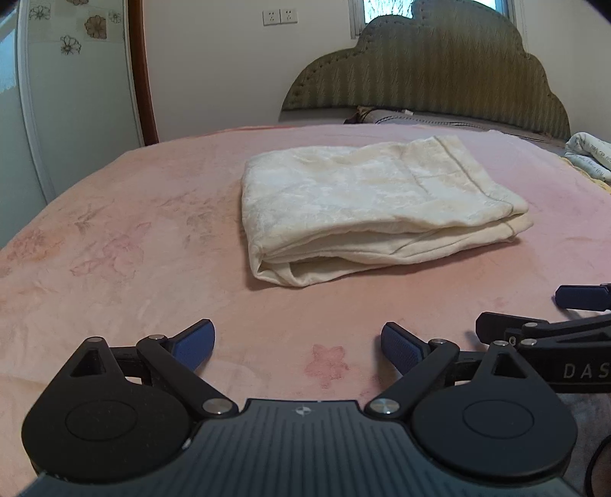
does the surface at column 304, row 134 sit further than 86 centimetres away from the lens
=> no
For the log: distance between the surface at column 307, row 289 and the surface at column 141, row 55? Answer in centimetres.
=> 176.5 centimetres or so.
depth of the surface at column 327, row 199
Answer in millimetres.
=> Maybe 231 millimetres.
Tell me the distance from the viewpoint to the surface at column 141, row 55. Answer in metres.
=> Depth: 1.139 metres.
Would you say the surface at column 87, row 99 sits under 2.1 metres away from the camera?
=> yes
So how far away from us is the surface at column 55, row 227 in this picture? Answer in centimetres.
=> Estimated at 29.0 centimetres.
